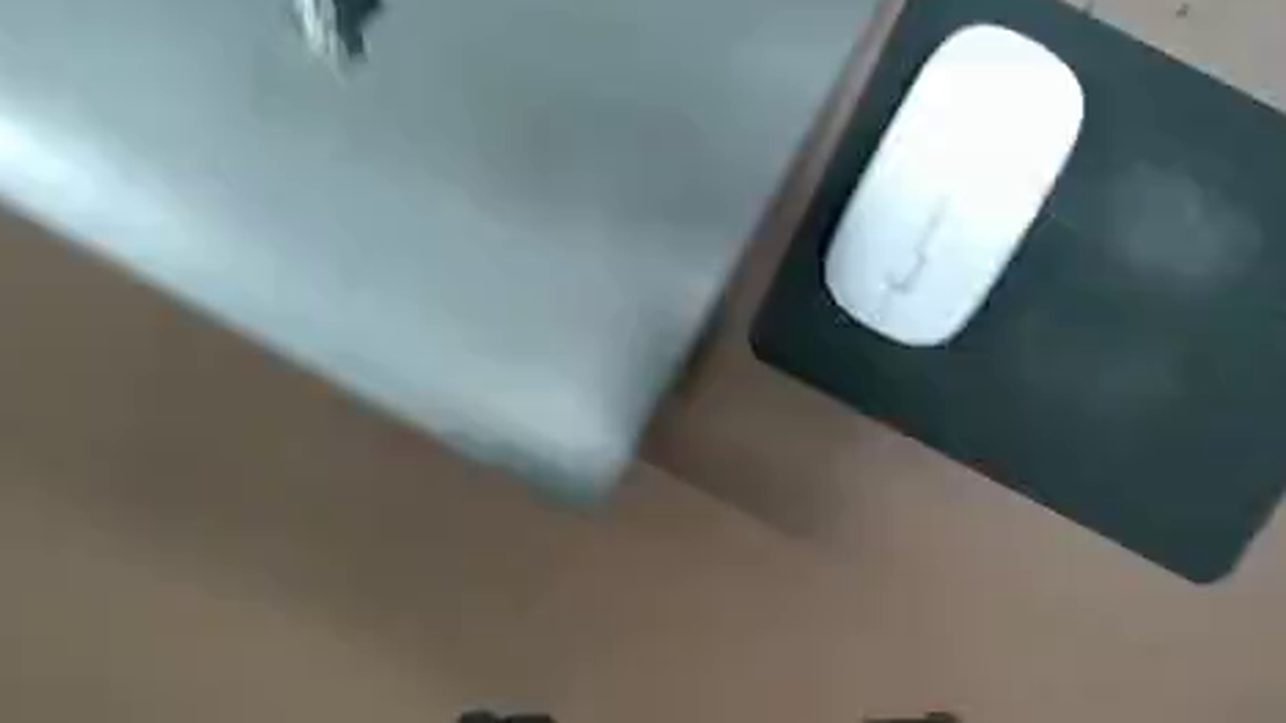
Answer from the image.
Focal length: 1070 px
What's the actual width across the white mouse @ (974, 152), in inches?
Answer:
2.3 inches.
